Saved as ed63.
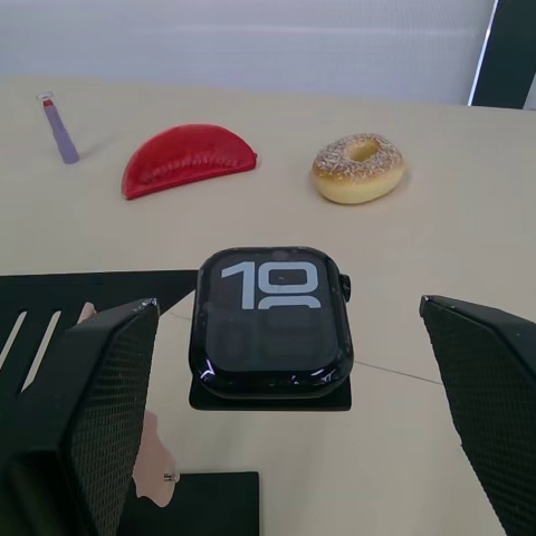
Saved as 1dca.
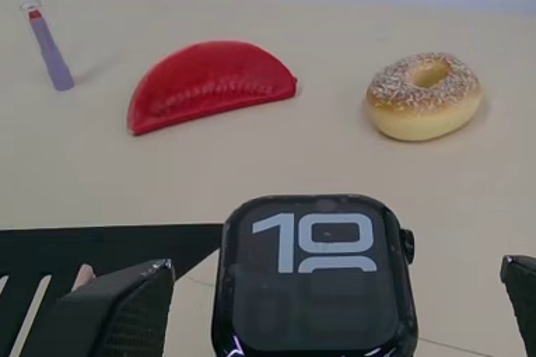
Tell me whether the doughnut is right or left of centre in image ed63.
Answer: right
